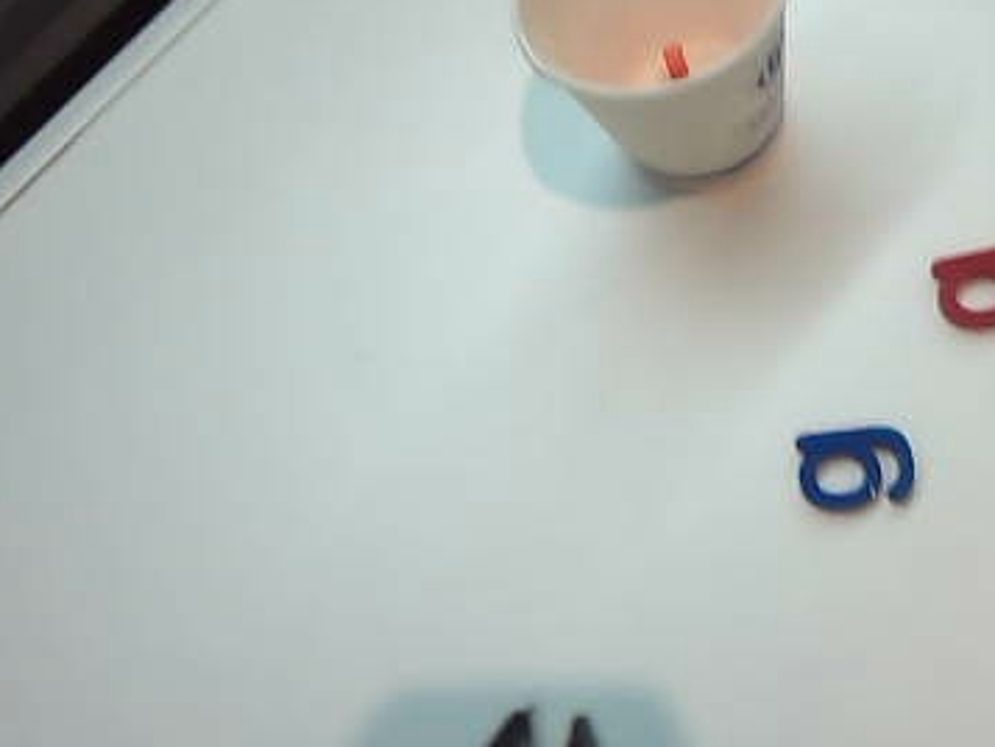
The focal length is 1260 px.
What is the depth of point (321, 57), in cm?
43.8
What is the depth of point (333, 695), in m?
0.361
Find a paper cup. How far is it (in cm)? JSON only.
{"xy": [650, 15], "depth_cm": 38.0}
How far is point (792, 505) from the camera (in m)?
0.354
